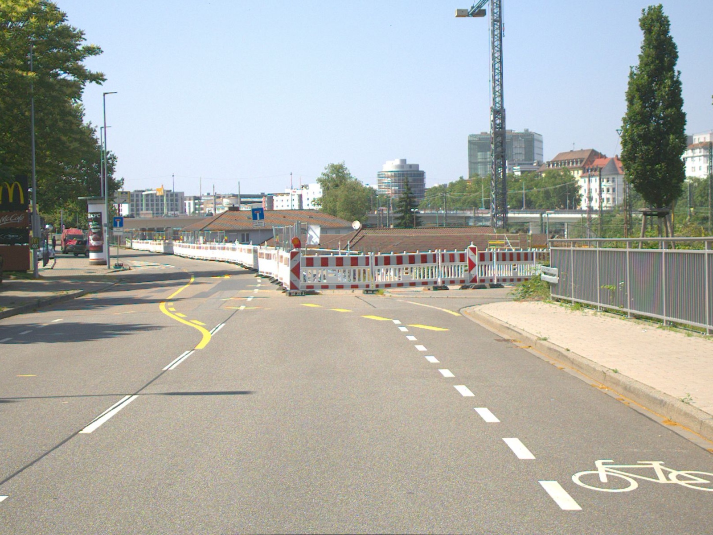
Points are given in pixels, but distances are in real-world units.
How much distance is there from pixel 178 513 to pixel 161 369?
986 centimetres

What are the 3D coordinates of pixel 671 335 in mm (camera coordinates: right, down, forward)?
(4294, 916, 20848)

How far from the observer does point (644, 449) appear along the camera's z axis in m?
11.2

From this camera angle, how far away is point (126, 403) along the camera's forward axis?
14540 mm

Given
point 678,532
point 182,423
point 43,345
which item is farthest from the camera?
point 43,345

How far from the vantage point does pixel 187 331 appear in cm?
2538

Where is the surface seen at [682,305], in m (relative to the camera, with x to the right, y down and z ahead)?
(4.78, 0.55, 22.45)

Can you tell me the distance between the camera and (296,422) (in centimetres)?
1280

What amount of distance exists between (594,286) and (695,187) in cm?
446

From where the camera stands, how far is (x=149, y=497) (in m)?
9.07

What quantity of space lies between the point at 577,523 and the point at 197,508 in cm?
216

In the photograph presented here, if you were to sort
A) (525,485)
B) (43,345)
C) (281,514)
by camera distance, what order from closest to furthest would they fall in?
(281,514) < (525,485) < (43,345)

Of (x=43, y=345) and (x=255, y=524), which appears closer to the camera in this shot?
(x=255, y=524)

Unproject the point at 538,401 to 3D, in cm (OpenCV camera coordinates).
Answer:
(170, 125, 1429)

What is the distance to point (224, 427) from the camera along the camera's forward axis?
12.5 meters

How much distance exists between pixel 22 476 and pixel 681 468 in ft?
14.4

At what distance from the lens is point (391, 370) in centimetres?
1787

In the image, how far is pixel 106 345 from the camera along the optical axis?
22.6 m

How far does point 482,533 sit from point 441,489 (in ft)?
4.67

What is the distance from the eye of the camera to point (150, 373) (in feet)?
58.2

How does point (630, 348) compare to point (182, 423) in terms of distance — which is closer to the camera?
point (182, 423)

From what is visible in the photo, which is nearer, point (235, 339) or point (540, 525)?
point (540, 525)

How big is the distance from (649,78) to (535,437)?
21677mm
